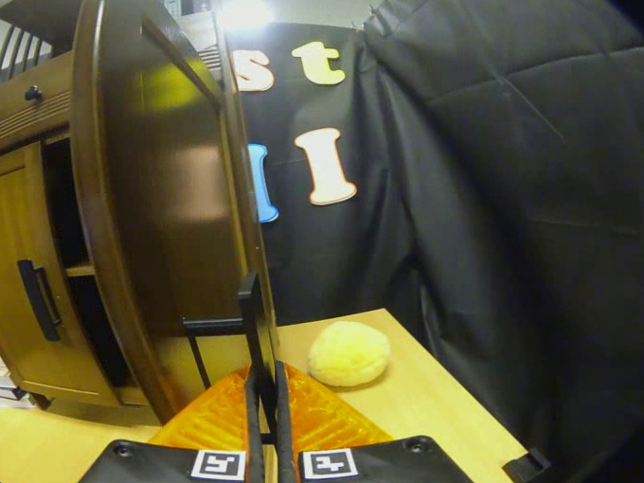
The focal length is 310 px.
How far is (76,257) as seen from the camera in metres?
0.357

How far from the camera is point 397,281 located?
1.211 m

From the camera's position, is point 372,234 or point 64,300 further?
point 372,234

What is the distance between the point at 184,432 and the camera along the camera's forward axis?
74 mm

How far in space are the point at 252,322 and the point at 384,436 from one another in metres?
0.070

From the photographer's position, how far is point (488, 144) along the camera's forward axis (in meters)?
0.640

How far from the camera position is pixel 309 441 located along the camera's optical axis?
76 millimetres

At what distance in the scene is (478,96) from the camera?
605mm

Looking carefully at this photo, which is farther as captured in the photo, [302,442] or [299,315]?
[299,315]

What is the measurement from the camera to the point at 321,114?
1115mm

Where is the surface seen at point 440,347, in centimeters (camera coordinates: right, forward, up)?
(43.5, 96.7, -41.4)

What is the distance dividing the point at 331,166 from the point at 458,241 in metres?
0.573

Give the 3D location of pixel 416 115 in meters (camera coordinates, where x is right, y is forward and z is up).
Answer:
(0.341, 0.930, 0.478)

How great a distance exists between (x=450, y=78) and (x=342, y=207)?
0.682 metres

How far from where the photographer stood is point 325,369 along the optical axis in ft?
1.905

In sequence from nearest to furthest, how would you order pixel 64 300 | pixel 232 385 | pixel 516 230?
pixel 232 385, pixel 64 300, pixel 516 230

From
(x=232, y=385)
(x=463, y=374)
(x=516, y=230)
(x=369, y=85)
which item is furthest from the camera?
(x=369, y=85)

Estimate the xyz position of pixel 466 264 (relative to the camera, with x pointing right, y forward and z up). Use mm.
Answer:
(437, 843, -78)

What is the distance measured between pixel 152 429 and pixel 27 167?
0.580m

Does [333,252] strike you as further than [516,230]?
Yes

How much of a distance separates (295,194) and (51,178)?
0.884 m

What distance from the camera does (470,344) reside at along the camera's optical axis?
2.779 ft

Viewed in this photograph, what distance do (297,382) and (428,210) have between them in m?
0.925
